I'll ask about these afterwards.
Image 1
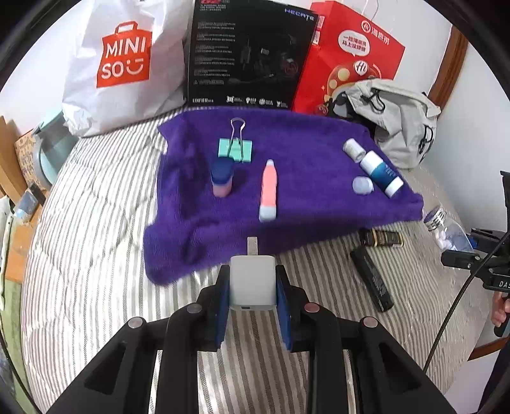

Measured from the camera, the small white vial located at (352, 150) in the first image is 27.7 cm away.
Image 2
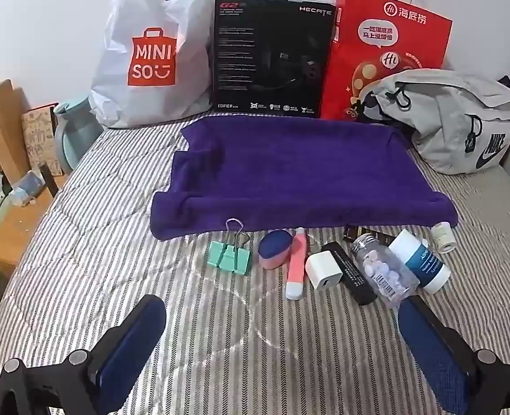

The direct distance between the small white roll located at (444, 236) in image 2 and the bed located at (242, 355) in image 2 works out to 26.9 cm.
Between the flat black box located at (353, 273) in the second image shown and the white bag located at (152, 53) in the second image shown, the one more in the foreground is the flat black box.
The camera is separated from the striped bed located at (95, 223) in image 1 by 16.7 cm.
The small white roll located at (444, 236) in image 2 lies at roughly 28.2 cm from the camera.
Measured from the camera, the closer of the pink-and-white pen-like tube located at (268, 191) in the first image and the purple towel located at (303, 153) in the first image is the pink-and-white pen-like tube.
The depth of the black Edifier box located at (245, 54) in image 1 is 24.6 cm.
